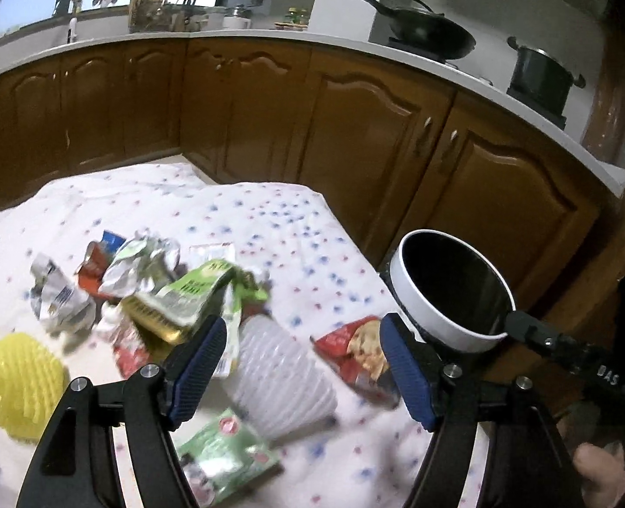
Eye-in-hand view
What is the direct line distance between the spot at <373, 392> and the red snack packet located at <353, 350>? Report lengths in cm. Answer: distance from the spot at <373, 392> to the red snack packet located at <353, 350> is roughly 5.1 centimetres
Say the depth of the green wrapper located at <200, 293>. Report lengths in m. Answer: Measured from the camera, the green wrapper located at <200, 293> is 0.170 metres away.
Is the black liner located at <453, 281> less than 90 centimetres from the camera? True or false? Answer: true
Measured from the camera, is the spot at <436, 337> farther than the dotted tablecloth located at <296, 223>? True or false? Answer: false
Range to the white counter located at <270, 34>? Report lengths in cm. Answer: From where the picture was taken, the white counter located at <270, 34> is about 69.9 centimetres away.
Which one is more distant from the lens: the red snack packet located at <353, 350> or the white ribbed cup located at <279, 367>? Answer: Seen from the camera, of the red snack packet located at <353, 350> and the white ribbed cup located at <279, 367> the further one is the red snack packet.
